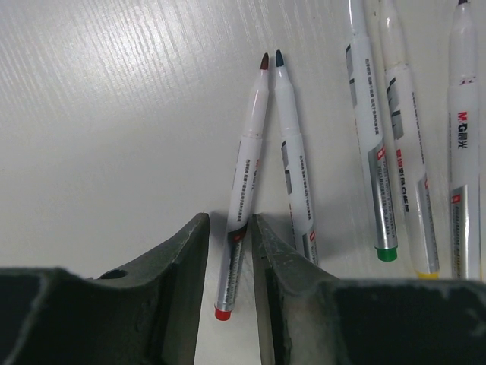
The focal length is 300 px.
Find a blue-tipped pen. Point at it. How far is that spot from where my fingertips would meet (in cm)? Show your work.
Where the fingertips would meet: at (244, 222), depth ~ 14.9 cm
Blue-tipped pen: at (293, 152), depth ~ 13.2 cm
Ahead = object depth - fingertip depth = 13.2 - 14.9 = -1.7 cm
Right of the fingertips ~ 2.1 cm
Down from the fingertips ~ -3.3 cm
Distance = sqrt(ahead**2 + right**2 + down**2) = sqrt((-1.7)**2 + 2.1**2 + (-3.3)**2) = 4.3 cm
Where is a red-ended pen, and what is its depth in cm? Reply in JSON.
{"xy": [251, 144], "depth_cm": 13.4}
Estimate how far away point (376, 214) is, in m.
0.14
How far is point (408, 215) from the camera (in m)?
0.14
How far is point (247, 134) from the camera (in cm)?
13.4
